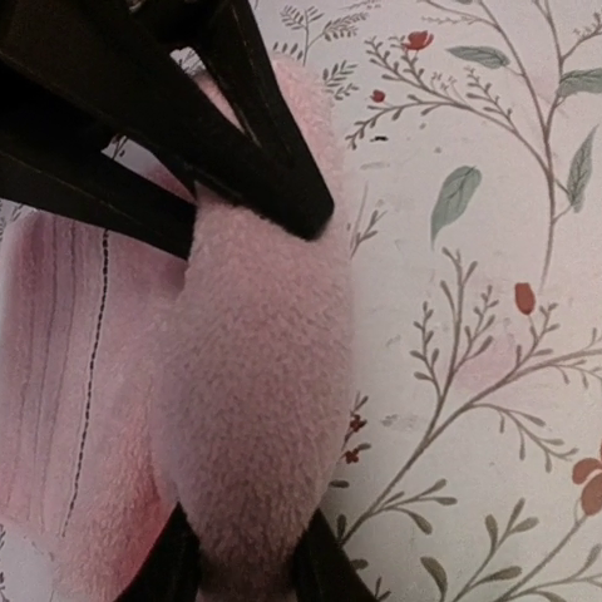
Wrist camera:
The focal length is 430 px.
Distance between end-effector fingertips and the pink towel at (x=217, y=410)?
roughly 3.3 centimeters
